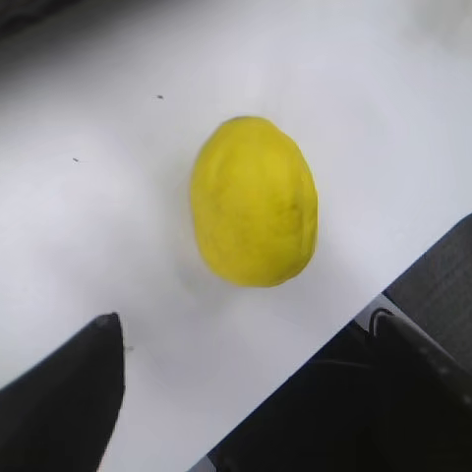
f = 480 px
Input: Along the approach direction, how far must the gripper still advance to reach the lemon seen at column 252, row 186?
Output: 9.1 centimeters
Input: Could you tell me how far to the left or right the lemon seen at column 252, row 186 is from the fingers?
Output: Right 0.2 centimeters
